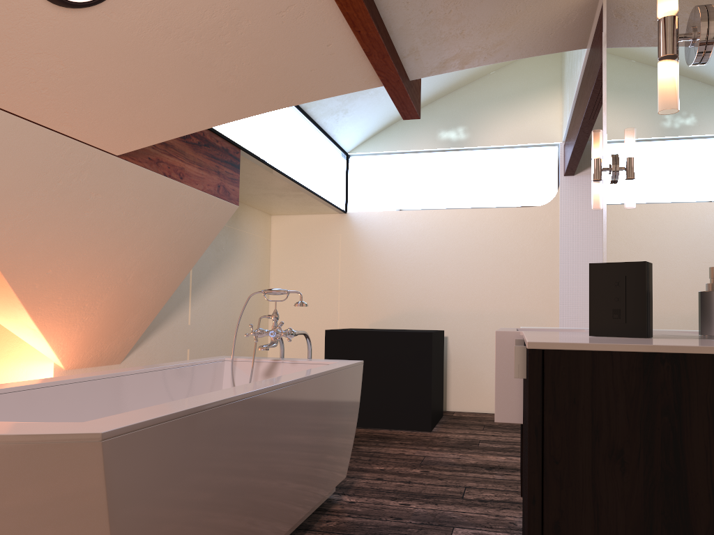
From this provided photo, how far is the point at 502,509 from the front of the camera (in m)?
2.88

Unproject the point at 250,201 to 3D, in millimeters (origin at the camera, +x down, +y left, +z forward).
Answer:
(-824, 967, 5616)

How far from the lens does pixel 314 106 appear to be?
5.00 meters

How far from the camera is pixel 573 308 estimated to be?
558 centimetres

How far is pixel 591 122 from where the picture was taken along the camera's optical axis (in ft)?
13.6

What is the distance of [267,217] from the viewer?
6272 millimetres

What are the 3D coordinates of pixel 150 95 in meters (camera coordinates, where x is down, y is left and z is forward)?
(-0.76, 0.80, 2.39)

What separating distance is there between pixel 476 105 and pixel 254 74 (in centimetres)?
382

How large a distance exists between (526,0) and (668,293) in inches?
75.2

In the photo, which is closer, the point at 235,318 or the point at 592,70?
the point at 592,70

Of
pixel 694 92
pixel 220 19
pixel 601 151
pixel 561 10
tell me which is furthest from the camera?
pixel 561 10

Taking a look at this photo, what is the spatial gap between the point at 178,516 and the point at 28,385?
0.77m

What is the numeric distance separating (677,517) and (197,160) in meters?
2.94

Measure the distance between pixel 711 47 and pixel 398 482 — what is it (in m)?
2.60

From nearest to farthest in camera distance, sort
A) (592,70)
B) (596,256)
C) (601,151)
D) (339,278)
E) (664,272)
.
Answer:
(664,272), (601,151), (592,70), (596,256), (339,278)

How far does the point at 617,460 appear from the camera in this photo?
3.14 ft

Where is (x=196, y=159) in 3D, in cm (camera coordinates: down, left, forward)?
(-71, 86, 331)

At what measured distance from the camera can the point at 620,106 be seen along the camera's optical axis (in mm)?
2388

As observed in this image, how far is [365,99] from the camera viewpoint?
5343mm

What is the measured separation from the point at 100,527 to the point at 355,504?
1.86 m

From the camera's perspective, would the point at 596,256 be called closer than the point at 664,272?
No

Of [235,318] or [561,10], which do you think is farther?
[235,318]

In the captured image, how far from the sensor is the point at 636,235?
205 centimetres
